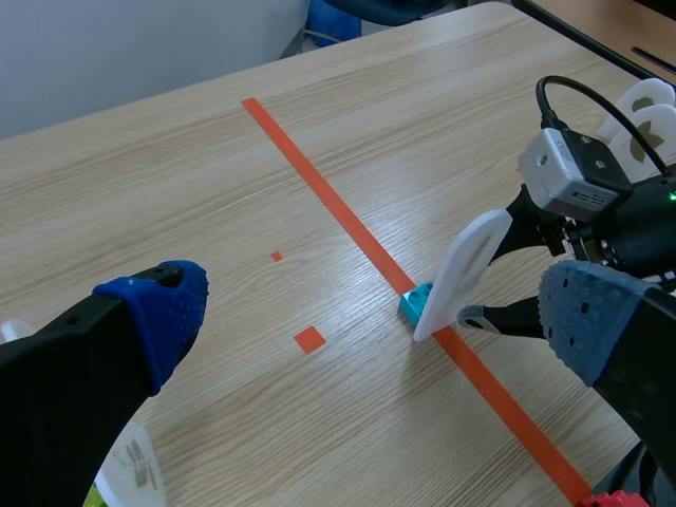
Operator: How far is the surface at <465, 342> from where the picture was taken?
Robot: 14.0in
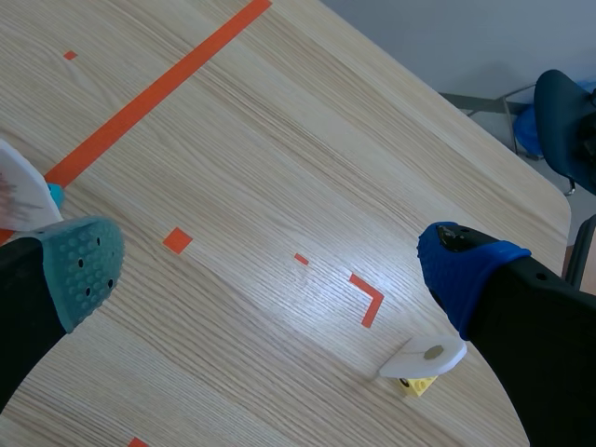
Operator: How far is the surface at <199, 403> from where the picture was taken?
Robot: 11.7in
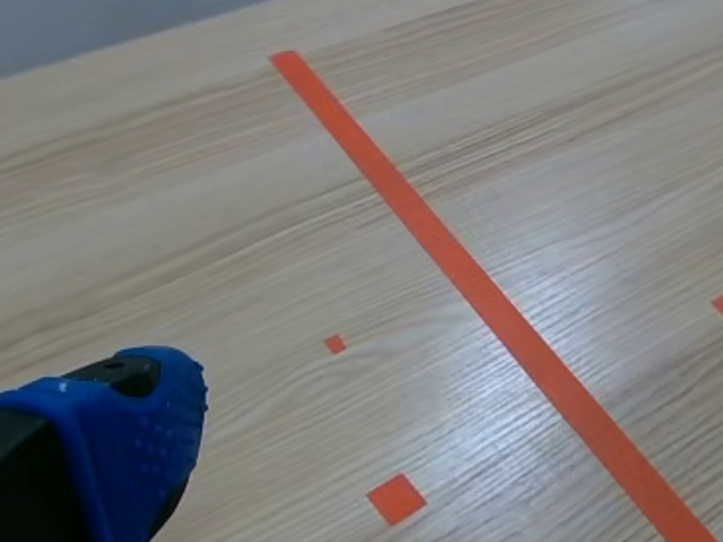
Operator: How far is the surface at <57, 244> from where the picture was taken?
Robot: 17.5in
